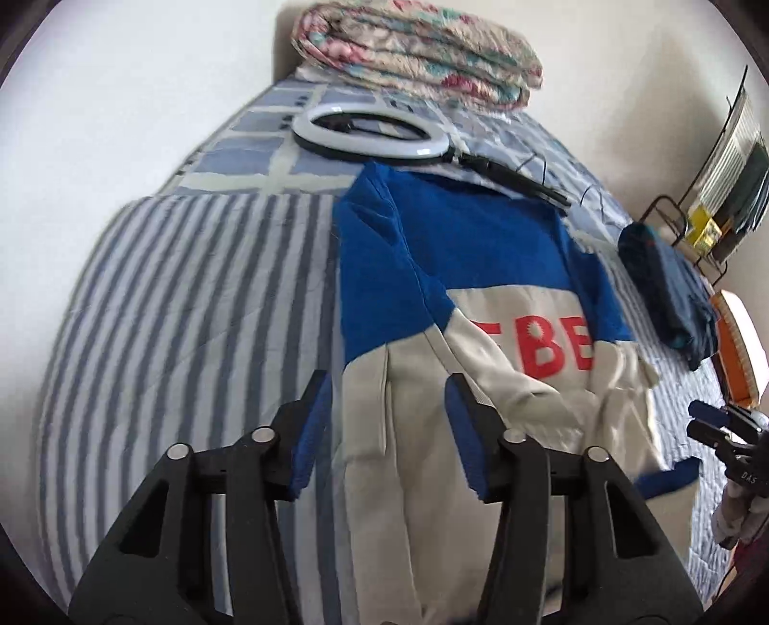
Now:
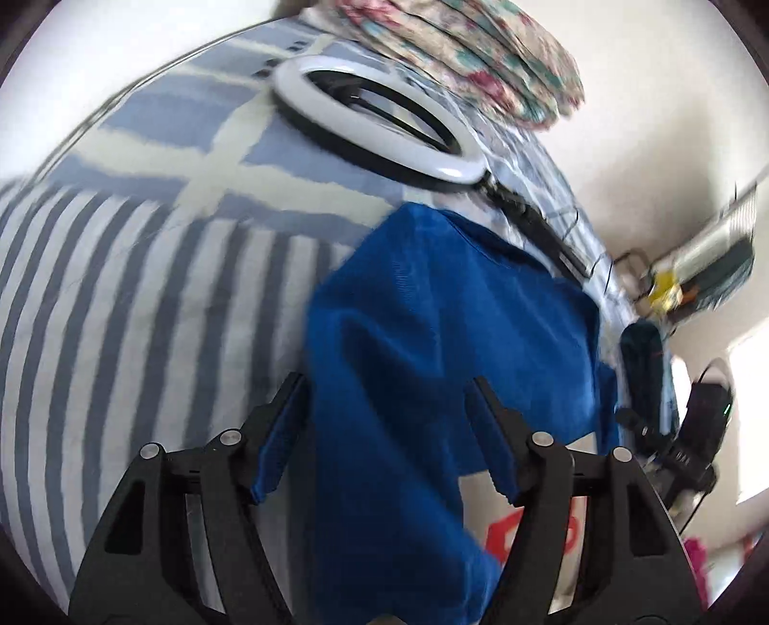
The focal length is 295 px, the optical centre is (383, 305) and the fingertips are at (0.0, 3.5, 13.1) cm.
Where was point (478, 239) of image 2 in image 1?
[435, 181]
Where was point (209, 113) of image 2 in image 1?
[260, 156]
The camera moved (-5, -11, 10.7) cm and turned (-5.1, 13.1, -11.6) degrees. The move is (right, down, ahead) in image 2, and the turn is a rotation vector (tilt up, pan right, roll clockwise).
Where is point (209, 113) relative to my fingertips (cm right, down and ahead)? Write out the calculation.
Match in image 1: (260, 156)
Lens distortion: large, but it mostly cancels out here
Without the rotation = (260, 156) rotated by (5.1, -13.1, 11.6) degrees = (205, 65)
Disparity in y = 65 - 113 = -48 px
Pixels from centre = 65 - 305 = -240 px
Depth = (focal length * move down - pixels from centre * move ahead) / disparity = (295 * (-11) - (-240) * 10.7) / (-48) = (-3245 - (-2568)) / (-48) = -677 / (-48) = 14.1 cm
Right of the camera ≈ -11.8 cm
Down from the camera ≈ -12.9 cm
From the fingertips = (right, down, depth) - fingertips = (-11.8, -12.9, 14.1) - (0.0, 3.5, 13.1) = (-11.8, -16.4, 1.0) cm
Would closing now pinch that exact spot? no
